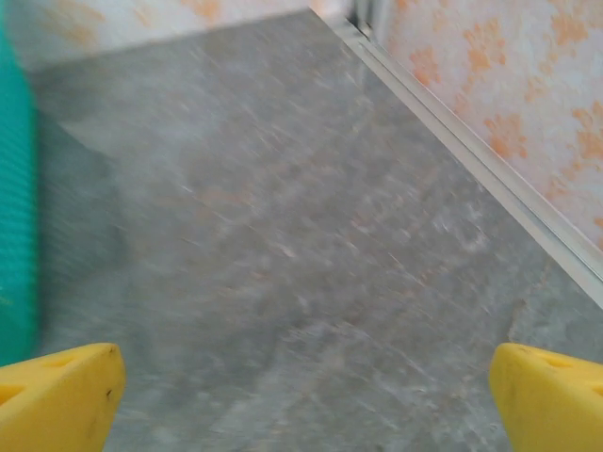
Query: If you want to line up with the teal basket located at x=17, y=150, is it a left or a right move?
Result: left
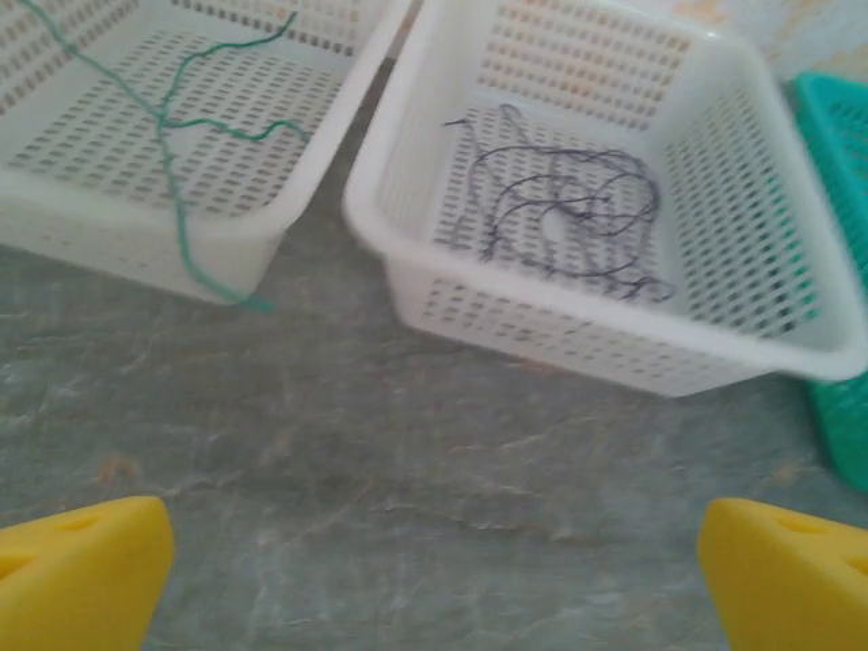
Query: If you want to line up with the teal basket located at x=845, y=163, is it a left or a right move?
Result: right
